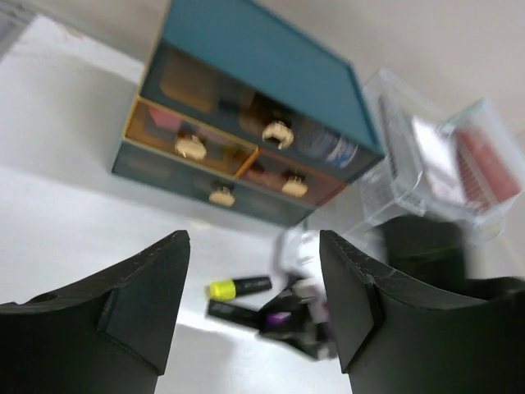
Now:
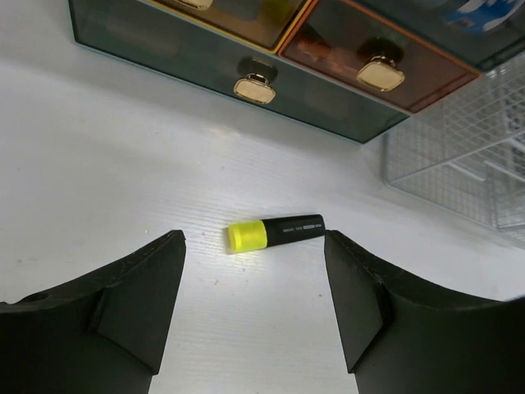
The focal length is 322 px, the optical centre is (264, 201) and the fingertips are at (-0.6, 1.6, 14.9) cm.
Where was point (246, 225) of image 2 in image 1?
[222, 282]
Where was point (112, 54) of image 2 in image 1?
[131, 178]
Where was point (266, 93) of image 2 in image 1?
[229, 200]
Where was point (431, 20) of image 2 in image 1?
[316, 161]
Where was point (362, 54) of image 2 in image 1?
[284, 176]
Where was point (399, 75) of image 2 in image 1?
[305, 187]
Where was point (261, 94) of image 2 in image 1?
[226, 200]
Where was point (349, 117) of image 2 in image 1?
[281, 213]
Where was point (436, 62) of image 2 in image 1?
[324, 180]
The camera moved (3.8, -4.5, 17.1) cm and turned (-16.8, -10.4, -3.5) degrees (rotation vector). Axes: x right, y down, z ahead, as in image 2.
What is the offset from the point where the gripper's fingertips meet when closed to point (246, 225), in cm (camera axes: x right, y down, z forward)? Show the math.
Same point in image 1: (222, 282)
Lens distortion: small
Without the rotation = (222, 282) rotated by (16.8, 10.4, 3.5) degrees = (280, 185)
Disparity in y = 185 - 225 = -40 px
Pixels from centre = 185 - 201 = -16 px
Depth = (focal length × move down - pixels from centre × move ahead) / disparity = (322 × (-4.5) - (-16) × 17.1) / (-40) = (-1449 - (-273.6)) / (-40) = -1175.4 / (-40) = 29.4 cm
Right of the camera = (x - centre x) × depth / focal length = (246 - 264) × 29.4 / 322 = -1.6 cm
Down from the camera = (y - centre y) × depth / focal length = (225 - 201) × 29.4 / 322 = 2.2 cm
Offset = (right, down, depth) - fingertips = (-1.6, 2.2, 29.4) - (-0.6, 1.6, 14.9) = (-1.0, 0.6, 14.5) cm
Between the fingers? no
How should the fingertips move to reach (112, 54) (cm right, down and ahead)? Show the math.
Same point in image 1: (131, 178)
Lens distortion: small
Without the rotation = (131, 178) rotated by (16.8, 10.4, 3.5) degrees = (194, 76)
Disparity in x = 194 - 112 = 82 px
Pixels from centre = 194 - 264 = -70 px
Depth = (focal length × move right - pixels from centre × move ahead) / disparity = (322 × 3.8 - (-70) × 17.1) / 82 = (1223.6 - (-1197)) / 82 = 2420.6 / 82 = 29.5 cm
Right of the camera ≈ -14.1 cm
Down from the camera ≈ -13.6 cm
Offset = (right, down, depth) - fingertips = (-14.1, -13.6, 29.5) - (-0.6, 1.6, 14.9) = (-13.5, -15.2, 14.6) cm
Between the fingers? no
